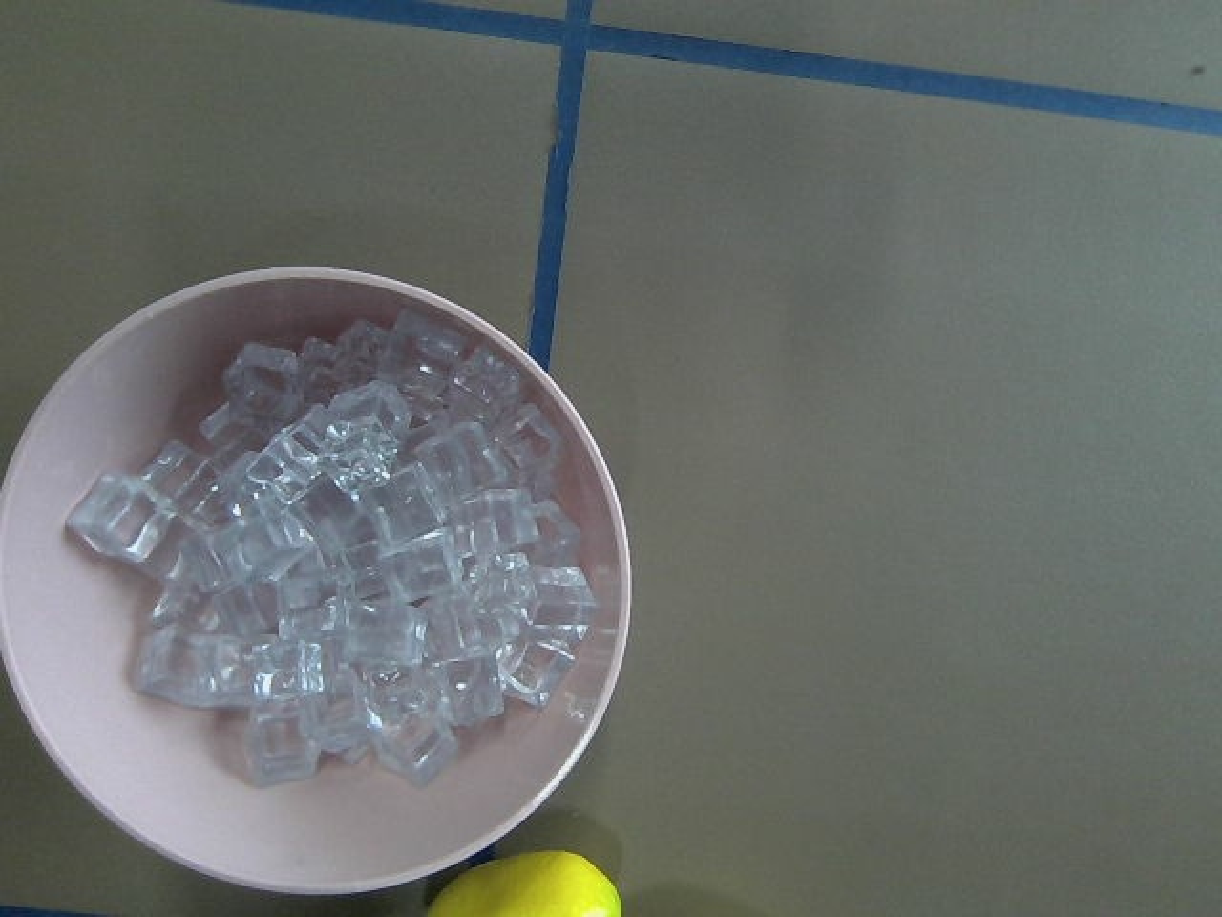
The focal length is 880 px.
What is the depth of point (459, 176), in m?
0.36
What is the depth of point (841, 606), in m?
0.38
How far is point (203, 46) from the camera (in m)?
0.36
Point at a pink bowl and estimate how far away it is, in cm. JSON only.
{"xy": [159, 765], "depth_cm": 31.1}
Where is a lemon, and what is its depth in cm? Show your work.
Position in the image: (548, 883)
Edge pixels: (451, 884), (611, 884)
Size in pixels = 611 - 451 = 160 px
Real size: about 6.6 cm
Depth = focal length * real size / size in pixels = 880 * 6.6 / 160 = 36.3 cm
